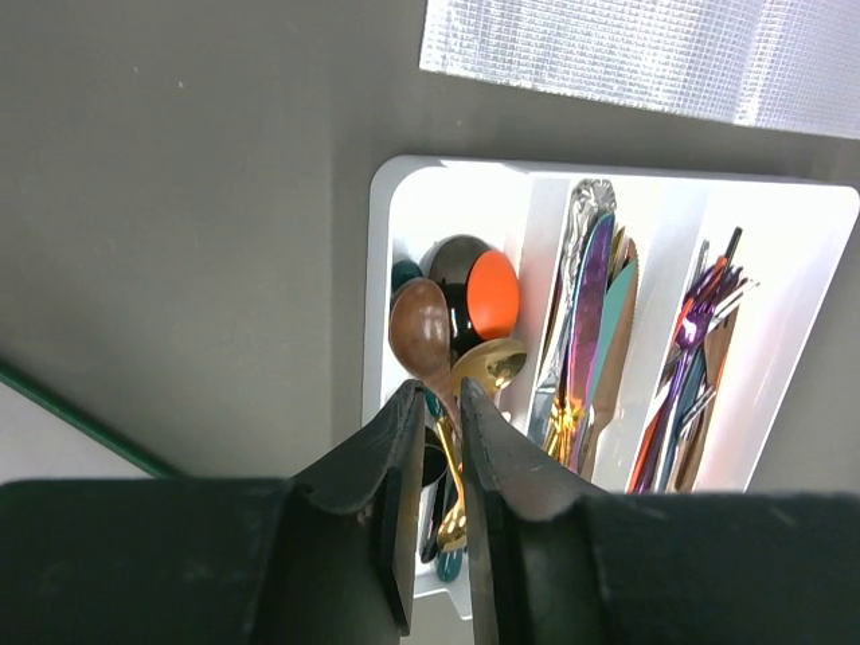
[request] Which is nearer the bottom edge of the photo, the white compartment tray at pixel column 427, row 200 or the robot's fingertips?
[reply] the robot's fingertips
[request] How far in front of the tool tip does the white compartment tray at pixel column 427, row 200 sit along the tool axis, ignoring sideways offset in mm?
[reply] 114
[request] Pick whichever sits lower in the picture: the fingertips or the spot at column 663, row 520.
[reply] the spot at column 663, row 520
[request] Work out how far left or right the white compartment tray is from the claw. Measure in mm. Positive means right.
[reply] -6
